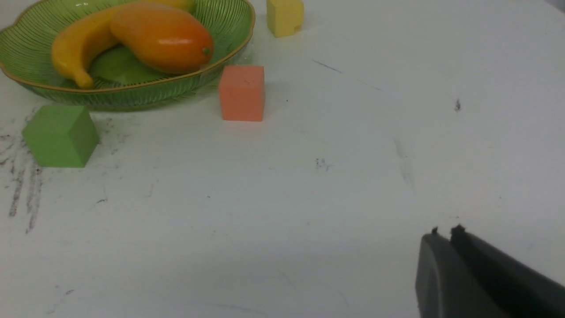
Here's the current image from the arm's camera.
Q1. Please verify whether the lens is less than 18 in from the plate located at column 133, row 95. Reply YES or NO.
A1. YES

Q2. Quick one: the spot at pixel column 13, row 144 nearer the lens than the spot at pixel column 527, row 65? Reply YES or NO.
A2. YES

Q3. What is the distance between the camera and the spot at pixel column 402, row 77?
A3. 16 in, roughly.

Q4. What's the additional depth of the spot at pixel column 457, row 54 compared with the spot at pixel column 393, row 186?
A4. Looks like 6 in.

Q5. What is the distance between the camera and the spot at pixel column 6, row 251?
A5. Depth: 10 in.

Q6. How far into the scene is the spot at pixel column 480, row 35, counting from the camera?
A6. Roughly 19 in.

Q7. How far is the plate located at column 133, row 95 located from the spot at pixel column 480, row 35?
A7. I'd say 16 in.

